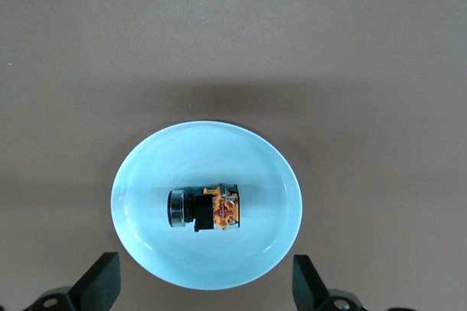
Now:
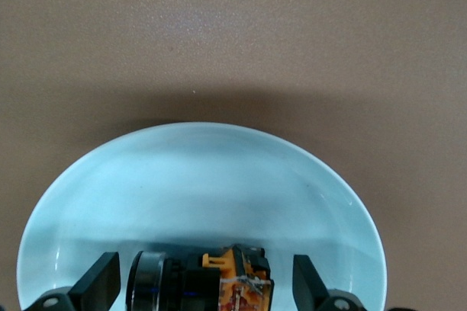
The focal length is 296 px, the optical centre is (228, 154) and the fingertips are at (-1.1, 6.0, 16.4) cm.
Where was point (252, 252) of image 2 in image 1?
[230, 186]
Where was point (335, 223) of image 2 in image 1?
[272, 166]
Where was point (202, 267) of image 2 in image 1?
[203, 194]
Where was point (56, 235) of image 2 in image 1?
[127, 188]
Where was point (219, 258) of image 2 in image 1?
[212, 190]
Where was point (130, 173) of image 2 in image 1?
[162, 149]
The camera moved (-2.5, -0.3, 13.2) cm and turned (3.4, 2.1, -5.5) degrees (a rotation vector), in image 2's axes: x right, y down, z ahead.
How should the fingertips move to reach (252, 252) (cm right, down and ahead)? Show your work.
In image 1: (230, 186)
Lens distortion: small
With the camera's turn undone = (230, 186) rotated by (-3.4, -2.1, 5.5) degrees = (215, 203)
Parallax in y = 203 - 252 = -49 px
Pixels from centre = 203 - 154 = 49 px
Depth = (focal length * move down - pixels from centre * move ahead) / parallax = (296 * (-0.3) - 49 * 13.2) / (-49) = (-88.8 - 646.8) / (-49) = -735.6 / (-49) = 15.0 cm
Right of the camera = (x - centre x) * depth / focal length = (252 - 228) * 15.0 / 296 = 1.2 cm
Down from the camera = (y - centre y) * depth / focal length = (252 - 154) * 15.0 / 296 = 5.0 cm
From the fingertips = (right, down, depth) - fingertips = (1.2, 5.0, 15.0) - (-1.1, 6.0, 16.4) = (2.3, -1.0, -1.4) cm
Between the fingers? maybe
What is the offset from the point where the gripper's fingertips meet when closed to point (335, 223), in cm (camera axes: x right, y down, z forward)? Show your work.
In image 1: (272, 166)
Lens distortion: small
With the camera's turn undone = (272, 166) rotated by (-3.4, -2.1, 5.5) degrees = (259, 187)
Parallax in x = 259 - 335 = -76 px
Pixels from centre = 259 - 228 = 31 px
Depth = (focal length * move right - pixels from centre * move ahead) / parallax = (296 * (-2.5) - 31 * 13.2) / (-76) = (-740 - 409.2) / (-76) = -1149.2 / (-76) = 15.1 cm
Right of the camera = (x - centre x) * depth / focal length = (335 - 228) * 15.1 / 296 = 5.5 cm
Down from the camera = (y - centre y) * depth / focal length = (223 - 154) * 15.1 / 296 = 3.5 cm
From the fingertips = (right, down, depth) - fingertips = (5.5, 3.5, 15.1) - (-1.1, 6.0, 16.4) = (6.6, -2.5, -1.3) cm
Between the fingers? no
